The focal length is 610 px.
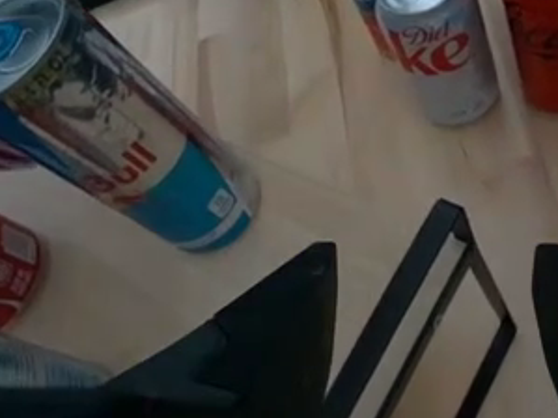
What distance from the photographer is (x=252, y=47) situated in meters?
0.576

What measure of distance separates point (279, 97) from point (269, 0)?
0.415 feet

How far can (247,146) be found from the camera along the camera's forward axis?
522mm

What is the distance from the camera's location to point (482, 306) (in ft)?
1.227

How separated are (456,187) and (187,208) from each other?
0.728 feet

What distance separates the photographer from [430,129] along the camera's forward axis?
0.449 m

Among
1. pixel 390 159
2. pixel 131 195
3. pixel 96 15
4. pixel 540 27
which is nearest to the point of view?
pixel 131 195

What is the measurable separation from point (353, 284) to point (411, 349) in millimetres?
38

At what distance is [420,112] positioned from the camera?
0.459 meters

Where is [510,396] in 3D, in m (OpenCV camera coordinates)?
(0.136, 0.111, 0.344)

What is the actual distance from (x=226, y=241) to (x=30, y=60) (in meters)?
0.126

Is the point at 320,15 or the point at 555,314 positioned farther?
the point at 320,15

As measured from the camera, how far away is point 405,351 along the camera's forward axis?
0.229m

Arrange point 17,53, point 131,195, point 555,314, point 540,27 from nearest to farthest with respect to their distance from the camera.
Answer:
point 555,314 < point 17,53 < point 131,195 < point 540,27

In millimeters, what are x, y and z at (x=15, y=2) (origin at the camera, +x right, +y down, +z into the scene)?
(-88, -70, 217)

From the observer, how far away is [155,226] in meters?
0.277

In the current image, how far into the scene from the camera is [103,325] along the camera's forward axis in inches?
12.12

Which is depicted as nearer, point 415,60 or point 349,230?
point 349,230

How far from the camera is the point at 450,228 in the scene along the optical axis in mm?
217

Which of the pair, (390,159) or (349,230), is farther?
(390,159)

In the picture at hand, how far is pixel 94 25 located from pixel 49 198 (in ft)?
0.583

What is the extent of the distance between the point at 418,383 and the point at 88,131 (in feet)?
0.836

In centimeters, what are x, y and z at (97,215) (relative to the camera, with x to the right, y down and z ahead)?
(-9.5, 0.3, 34.6)
